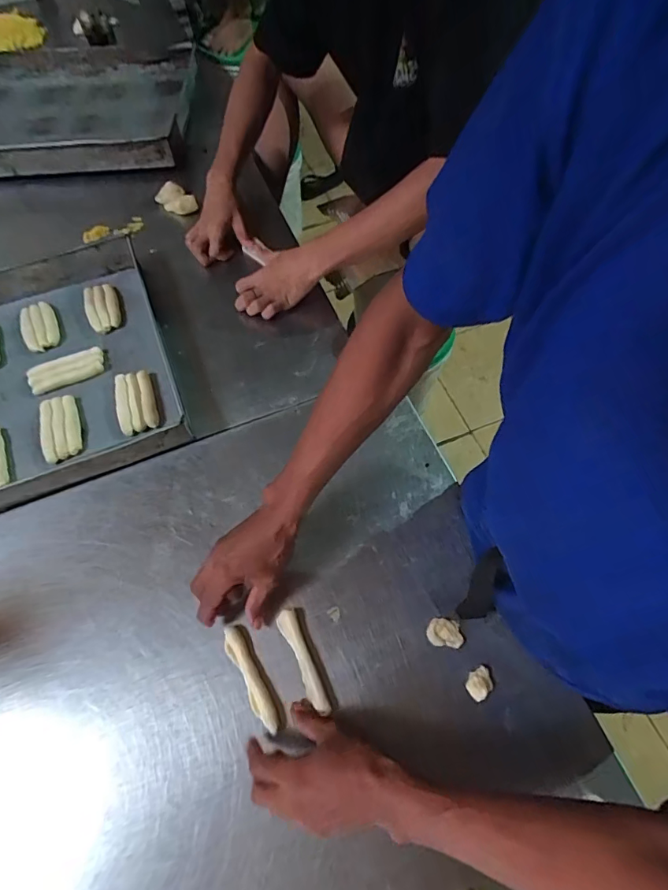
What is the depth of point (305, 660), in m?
0.54
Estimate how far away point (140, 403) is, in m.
0.68
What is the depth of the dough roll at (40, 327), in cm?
78.1
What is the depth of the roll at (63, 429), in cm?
68.3
